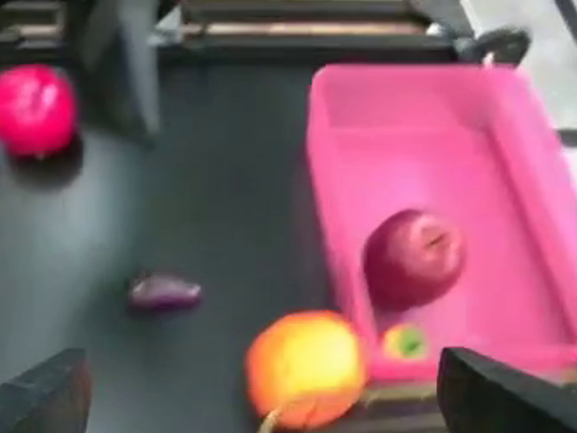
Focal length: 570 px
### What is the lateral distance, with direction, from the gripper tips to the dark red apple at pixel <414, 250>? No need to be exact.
Seen from the wrist camera, the dark red apple at pixel <414, 250> is offset from the fingertips by 4 in right.

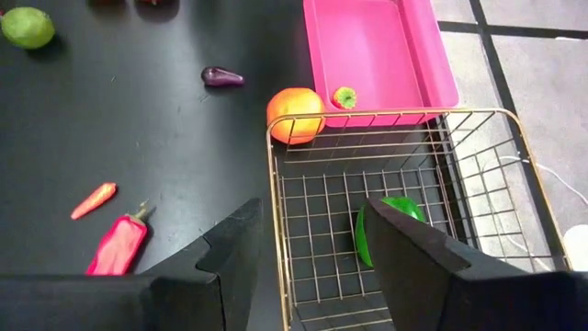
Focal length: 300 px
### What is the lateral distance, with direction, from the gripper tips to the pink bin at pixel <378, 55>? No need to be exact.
Seen from the wrist camera, the pink bin at pixel <378, 55> is offset from the fingertips by 5 in right.

